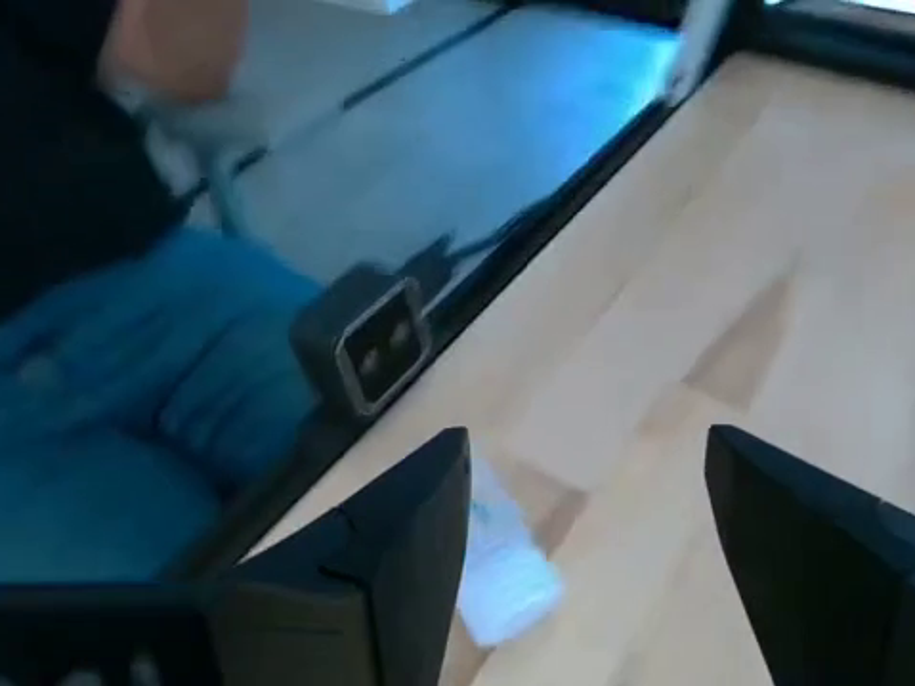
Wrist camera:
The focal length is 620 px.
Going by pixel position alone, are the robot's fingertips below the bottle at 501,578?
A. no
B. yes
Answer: A
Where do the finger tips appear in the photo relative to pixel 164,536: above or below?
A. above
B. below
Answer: A
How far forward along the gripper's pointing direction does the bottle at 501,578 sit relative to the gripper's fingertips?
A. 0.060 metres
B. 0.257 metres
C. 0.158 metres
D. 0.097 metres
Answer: A
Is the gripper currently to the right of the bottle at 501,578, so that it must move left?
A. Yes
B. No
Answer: A
